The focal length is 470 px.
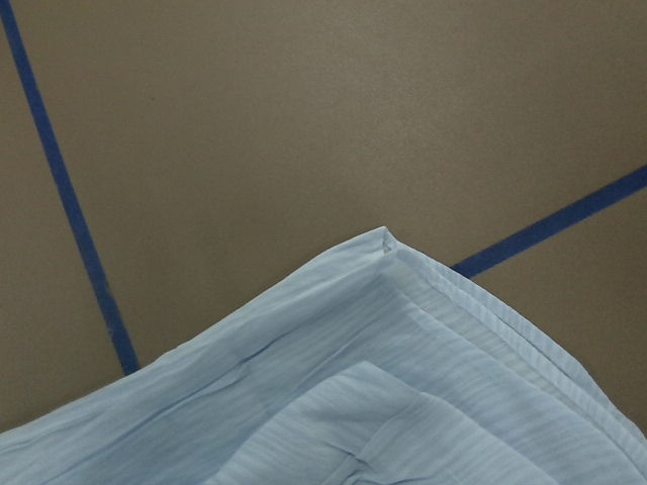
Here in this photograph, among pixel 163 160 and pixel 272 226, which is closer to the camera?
pixel 272 226

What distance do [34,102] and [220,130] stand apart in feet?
0.456

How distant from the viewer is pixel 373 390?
0.229m

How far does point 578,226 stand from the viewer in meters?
0.237

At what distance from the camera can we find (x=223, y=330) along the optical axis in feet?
0.810

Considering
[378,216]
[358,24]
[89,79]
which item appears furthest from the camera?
[89,79]

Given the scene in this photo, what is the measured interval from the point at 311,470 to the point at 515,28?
264mm

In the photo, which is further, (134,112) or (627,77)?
(134,112)

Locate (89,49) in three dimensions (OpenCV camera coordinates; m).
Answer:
(-0.161, -0.132, 0.319)

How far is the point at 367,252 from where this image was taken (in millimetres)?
246

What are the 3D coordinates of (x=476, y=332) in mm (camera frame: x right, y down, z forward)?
(75, 45, 229)

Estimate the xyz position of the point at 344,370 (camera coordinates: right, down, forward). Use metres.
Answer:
(0.010, 0.064, 0.233)

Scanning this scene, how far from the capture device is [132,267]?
0.901 ft

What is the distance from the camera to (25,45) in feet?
1.081

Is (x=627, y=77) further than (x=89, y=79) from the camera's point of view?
No

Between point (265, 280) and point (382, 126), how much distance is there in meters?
0.110

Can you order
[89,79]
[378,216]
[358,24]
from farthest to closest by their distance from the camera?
[89,79] → [358,24] → [378,216]

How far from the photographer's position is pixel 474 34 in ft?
0.895

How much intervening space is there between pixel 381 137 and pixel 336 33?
7.7 centimetres

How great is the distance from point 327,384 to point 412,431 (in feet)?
0.152

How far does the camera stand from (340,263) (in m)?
0.246

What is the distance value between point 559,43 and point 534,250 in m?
0.121

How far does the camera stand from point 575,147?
0.247 m
